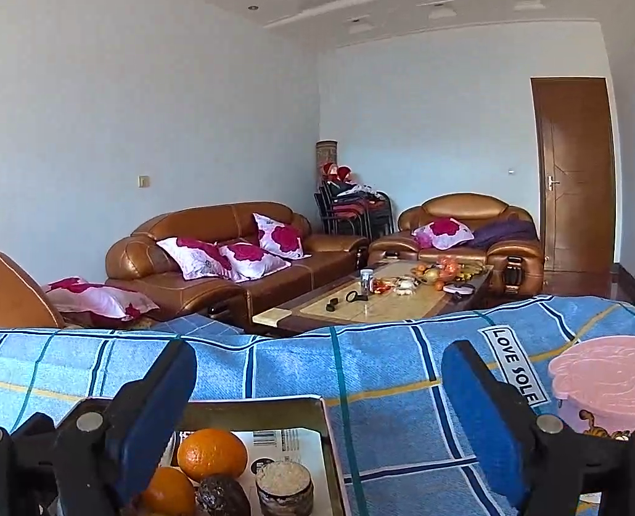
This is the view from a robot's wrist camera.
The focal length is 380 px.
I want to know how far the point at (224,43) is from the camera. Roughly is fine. 3.2 m
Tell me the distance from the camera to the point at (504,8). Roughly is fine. 3.0 m
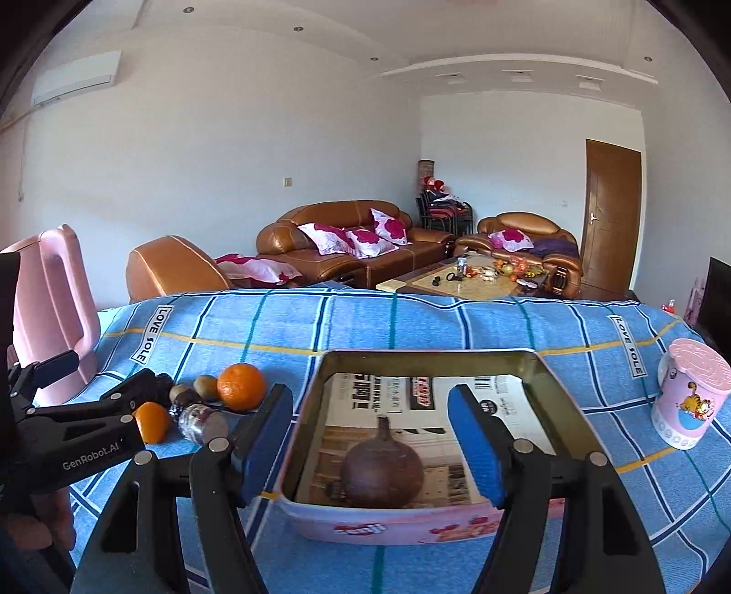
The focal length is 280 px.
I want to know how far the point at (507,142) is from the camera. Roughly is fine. 3.2 m
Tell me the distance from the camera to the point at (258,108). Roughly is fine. 1.9 m
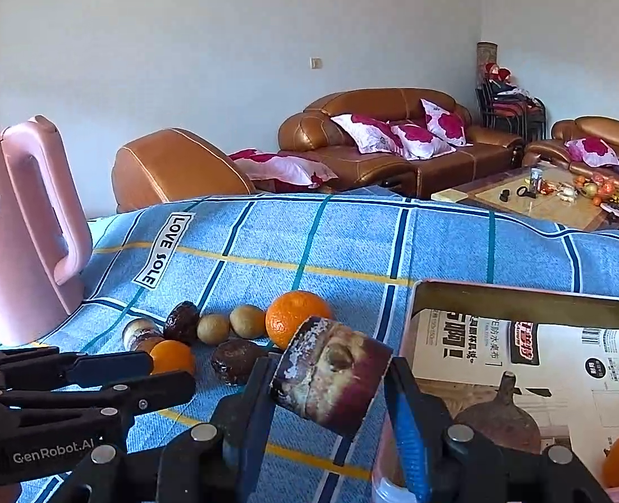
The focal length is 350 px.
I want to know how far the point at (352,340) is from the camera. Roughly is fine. 0.1 m
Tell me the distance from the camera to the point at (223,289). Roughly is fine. 0.3 m
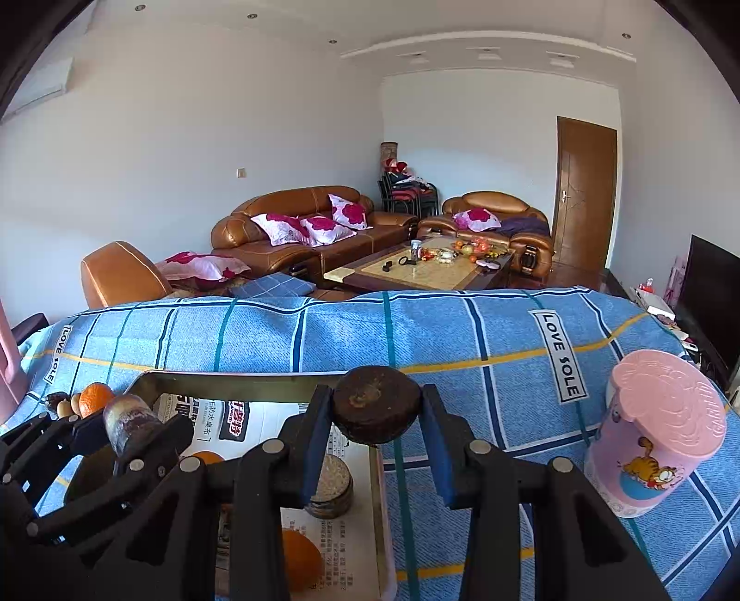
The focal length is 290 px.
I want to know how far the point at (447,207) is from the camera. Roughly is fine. 3.5 m
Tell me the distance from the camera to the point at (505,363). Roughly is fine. 0.2 m
